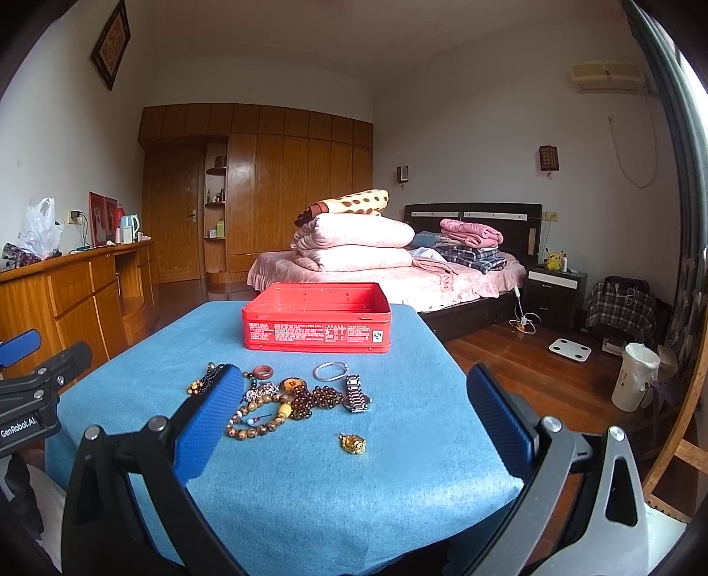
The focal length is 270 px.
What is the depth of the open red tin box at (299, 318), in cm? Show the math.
Real size ≈ 24.4 cm
Endpoints: (241, 318), (391, 318)
Size in pixels = 391 - 241 = 150 px
Depth = focal length × real size / size in pixels = 270 × 24.4 / 150 = 43.9 cm
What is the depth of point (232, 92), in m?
2.802
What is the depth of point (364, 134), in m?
3.983
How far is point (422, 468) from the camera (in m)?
0.201
